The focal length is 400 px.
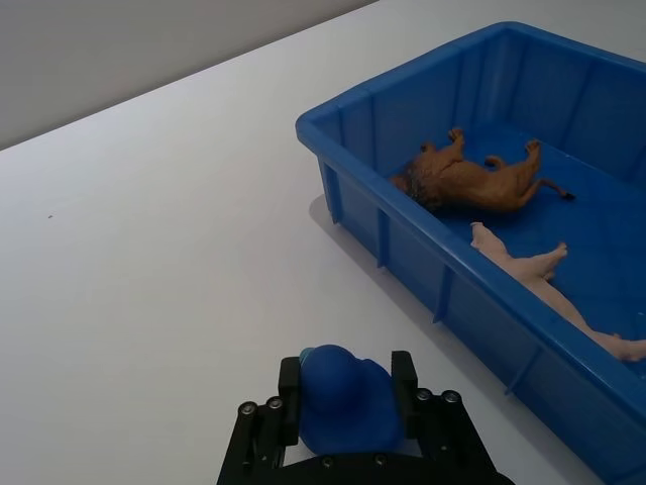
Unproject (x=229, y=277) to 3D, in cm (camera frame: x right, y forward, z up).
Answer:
(-5.7, 23.7, -2.4)

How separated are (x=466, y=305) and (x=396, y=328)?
0.048 metres

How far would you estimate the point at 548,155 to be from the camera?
272mm

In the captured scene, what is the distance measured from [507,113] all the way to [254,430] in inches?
10.73

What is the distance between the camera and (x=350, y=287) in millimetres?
225

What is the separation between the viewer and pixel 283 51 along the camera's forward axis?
1.402ft

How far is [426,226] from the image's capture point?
152 mm

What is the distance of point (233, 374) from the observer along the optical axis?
0.653ft

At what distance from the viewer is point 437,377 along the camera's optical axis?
0.614ft

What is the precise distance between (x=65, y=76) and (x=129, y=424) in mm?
329

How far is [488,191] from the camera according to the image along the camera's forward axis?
0.220 meters

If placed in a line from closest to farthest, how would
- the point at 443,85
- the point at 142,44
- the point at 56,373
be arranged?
the point at 56,373
the point at 443,85
the point at 142,44

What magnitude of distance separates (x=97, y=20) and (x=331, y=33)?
0.233 m

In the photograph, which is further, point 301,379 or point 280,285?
point 280,285

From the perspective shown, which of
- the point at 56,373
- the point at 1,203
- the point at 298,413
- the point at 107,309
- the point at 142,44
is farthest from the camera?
the point at 142,44

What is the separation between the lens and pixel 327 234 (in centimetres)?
25.2

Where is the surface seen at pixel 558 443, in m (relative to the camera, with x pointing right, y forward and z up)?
(0.097, 0.164, -0.086)

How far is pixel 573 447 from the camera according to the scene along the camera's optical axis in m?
0.158

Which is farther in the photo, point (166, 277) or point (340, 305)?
point (166, 277)

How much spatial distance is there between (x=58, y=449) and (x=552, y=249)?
27.0cm

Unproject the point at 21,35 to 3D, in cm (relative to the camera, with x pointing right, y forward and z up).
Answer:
(-25.3, 33.0, 16.7)

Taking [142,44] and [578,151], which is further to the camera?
[142,44]

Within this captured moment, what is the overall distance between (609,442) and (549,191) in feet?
0.519
